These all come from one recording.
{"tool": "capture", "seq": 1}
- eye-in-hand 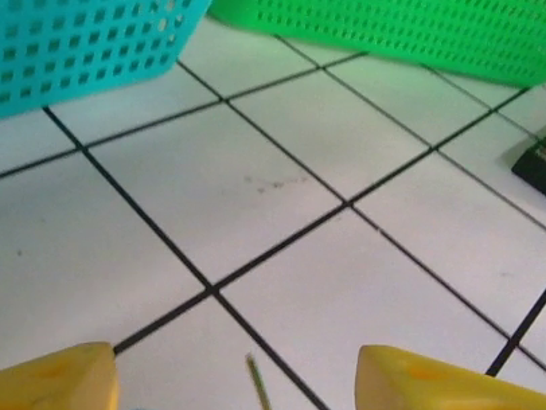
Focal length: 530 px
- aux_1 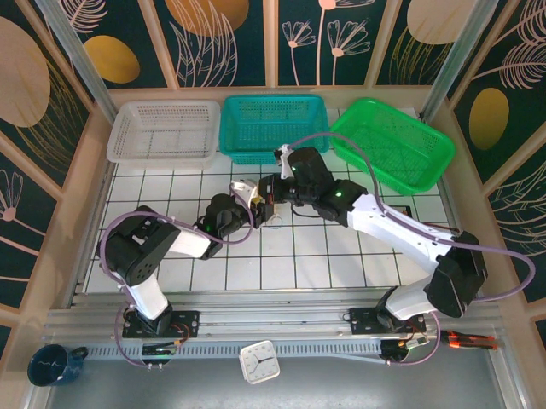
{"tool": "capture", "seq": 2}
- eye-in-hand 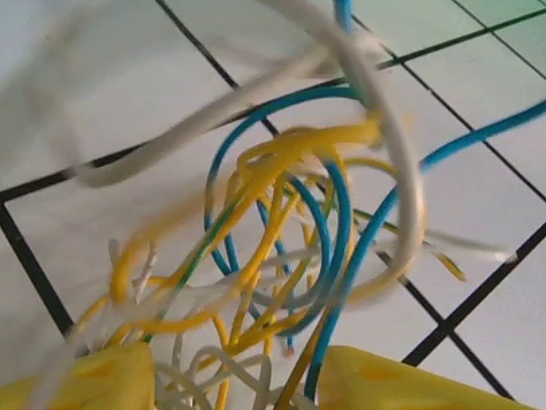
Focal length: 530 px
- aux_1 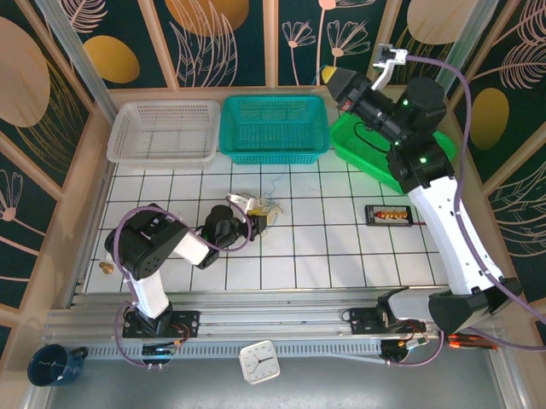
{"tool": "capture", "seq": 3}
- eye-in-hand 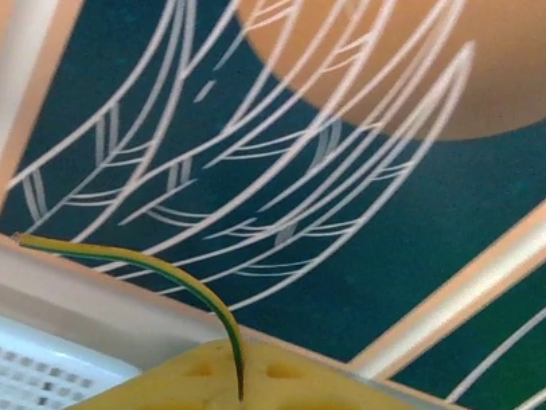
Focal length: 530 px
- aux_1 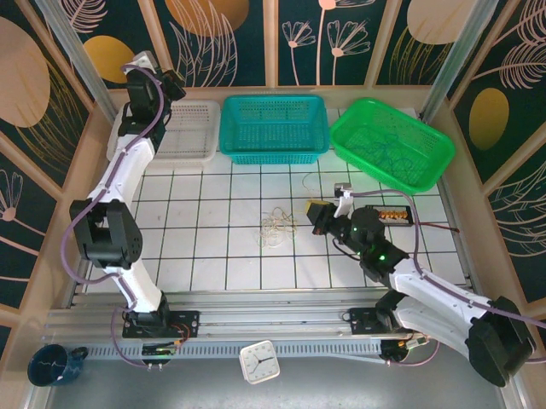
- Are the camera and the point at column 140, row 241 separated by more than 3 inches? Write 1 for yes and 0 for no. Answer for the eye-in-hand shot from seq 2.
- 1
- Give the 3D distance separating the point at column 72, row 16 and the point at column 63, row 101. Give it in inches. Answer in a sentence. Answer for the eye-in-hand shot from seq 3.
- The distance is about 2.1 inches.
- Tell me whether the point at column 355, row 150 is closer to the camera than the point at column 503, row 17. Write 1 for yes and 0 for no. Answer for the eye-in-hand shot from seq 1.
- 1
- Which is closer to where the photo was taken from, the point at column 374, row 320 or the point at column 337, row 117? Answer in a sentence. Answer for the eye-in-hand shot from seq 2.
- I'd say the point at column 374, row 320.
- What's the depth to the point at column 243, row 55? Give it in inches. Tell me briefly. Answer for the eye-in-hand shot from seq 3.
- Looks like 11.2 inches.
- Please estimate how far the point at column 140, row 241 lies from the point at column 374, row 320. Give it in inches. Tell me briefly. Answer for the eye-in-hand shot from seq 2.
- Looks like 3.0 inches.
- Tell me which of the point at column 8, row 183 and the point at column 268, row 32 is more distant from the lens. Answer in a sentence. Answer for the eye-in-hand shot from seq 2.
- It's the point at column 268, row 32.
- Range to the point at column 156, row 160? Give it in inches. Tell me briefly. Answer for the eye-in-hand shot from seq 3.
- Roughly 12.8 inches.
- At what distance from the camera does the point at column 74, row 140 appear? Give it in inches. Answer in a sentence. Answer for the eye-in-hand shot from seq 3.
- That's 12.3 inches.
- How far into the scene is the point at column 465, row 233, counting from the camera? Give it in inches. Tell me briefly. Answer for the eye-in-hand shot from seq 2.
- Around 8.1 inches.
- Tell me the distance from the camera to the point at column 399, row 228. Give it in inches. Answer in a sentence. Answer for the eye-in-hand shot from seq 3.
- That's 14.6 inches.
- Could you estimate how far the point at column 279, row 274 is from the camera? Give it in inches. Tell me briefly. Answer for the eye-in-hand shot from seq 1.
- Maybe 9.4 inches.
